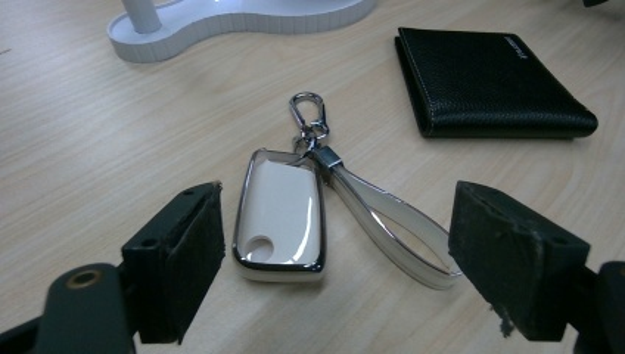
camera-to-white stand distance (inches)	9.5
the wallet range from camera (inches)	7.7
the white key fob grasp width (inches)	1.5
